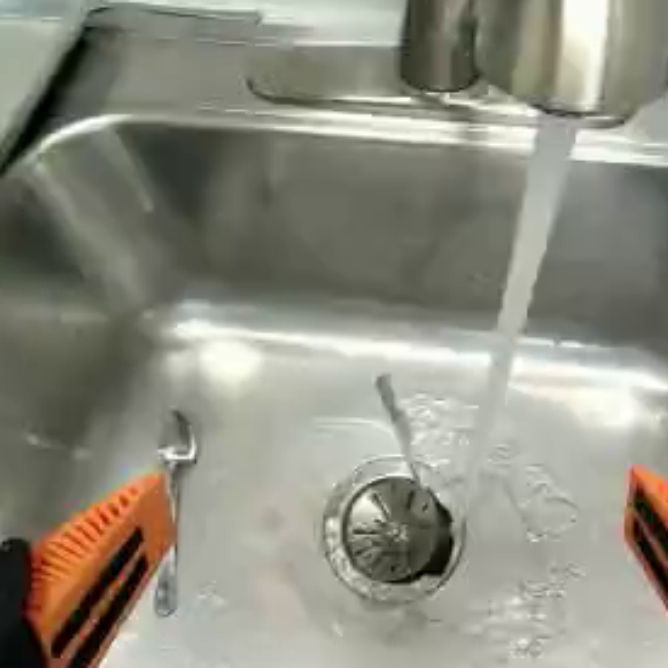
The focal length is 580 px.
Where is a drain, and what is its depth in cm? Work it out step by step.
Pixel: (389, 540)
Endpoints: (341, 486), (433, 589)
Apparent size = √((433 - 341)² + (589 - 486)²) = 138 px
Physical size ≈ 11.0 cm
Depth = focal length × physical size / apparent size = 580 × 11.0 / 138 = 46.2 cm
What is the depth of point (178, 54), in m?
0.414
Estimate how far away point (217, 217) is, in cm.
44.7
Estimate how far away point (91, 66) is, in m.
0.408
